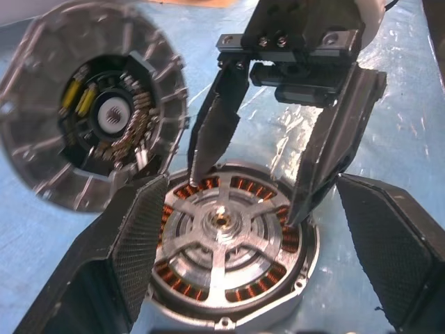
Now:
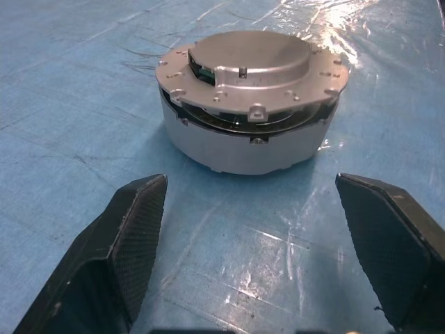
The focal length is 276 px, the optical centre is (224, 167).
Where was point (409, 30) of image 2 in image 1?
[405, 105]
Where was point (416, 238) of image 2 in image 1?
on the gripper
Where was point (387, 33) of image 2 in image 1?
[382, 110]
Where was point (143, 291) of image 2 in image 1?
on the gripper
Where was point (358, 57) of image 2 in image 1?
hidden
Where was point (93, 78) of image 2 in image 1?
hidden
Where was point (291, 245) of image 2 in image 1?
out of view
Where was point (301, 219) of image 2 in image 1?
out of view
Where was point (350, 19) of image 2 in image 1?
hidden
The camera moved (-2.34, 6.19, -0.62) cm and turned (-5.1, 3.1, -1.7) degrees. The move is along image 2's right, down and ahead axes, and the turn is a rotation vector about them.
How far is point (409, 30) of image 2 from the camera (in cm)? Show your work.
Same point in image 1: (405, 105)
Lens distortion: small
Corrected for the turn = (405, 105) rotated by (5.1, -3.1, 1.7) degrees = (390, 86)
Parallax in y = 86 − 30 = 56 px
Pixels from centre = 86 − 167 = -81 px
Depth = (focal length × move down − pixels from centre × move ahead) / parallax = (276 × 6.19 − (-81) × (-0.62)) / 56 = (1708.44 − 50.22) / 56 = 1658.22 / 56 = 29.6 cm
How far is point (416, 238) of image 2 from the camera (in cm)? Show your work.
Same point in image 1: it moves with the camera, so can't triangulate
Estimated depth ≈ 6.3 cm
